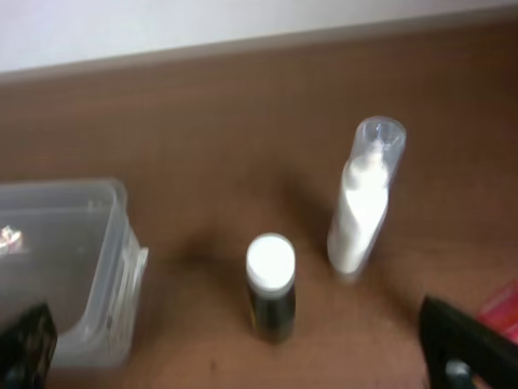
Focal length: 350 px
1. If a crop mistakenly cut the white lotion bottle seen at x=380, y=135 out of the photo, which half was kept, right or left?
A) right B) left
B
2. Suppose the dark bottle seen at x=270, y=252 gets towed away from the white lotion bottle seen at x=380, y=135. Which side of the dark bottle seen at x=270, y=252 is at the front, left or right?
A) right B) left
B
